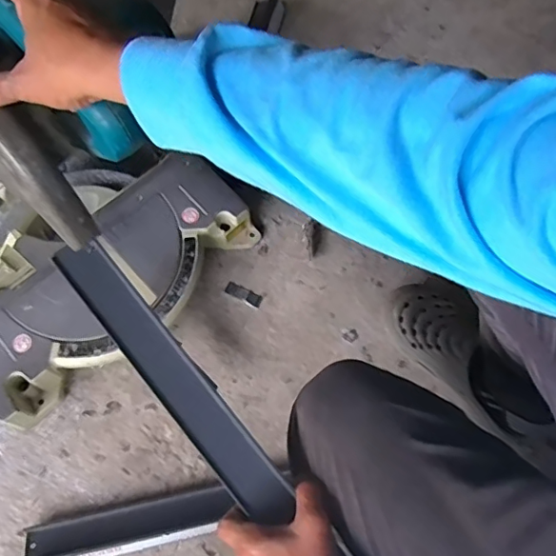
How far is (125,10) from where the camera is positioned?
574mm

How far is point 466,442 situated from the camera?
1.625 feet

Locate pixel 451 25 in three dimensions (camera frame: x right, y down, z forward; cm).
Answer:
(35.1, -51.0, 109.1)

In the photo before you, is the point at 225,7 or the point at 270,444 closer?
the point at 270,444

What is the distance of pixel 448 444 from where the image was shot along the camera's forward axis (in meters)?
0.492

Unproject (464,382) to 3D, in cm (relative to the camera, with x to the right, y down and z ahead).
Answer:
(25.9, 14.5, 75.1)

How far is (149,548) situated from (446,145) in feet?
2.280

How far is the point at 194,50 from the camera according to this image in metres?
0.318

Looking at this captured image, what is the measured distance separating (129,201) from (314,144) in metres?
0.588

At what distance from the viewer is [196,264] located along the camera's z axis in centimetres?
81.2

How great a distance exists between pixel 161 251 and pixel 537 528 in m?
0.617

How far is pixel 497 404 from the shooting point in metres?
0.737

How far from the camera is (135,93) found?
351 millimetres

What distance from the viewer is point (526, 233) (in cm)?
22.5

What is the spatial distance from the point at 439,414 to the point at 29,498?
1.896 feet

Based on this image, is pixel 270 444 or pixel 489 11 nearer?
pixel 270 444

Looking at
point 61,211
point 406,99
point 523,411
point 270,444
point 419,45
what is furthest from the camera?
point 419,45

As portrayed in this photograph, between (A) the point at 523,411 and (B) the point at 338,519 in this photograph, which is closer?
(B) the point at 338,519

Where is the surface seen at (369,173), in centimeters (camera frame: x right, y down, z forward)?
(4.6, -5.2, 27.0)

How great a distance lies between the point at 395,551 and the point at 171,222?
559 mm

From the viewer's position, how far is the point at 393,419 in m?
0.510

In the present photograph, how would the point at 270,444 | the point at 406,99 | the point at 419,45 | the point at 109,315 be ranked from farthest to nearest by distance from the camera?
1. the point at 419,45
2. the point at 270,444
3. the point at 109,315
4. the point at 406,99

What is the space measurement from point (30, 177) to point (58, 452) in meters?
0.466
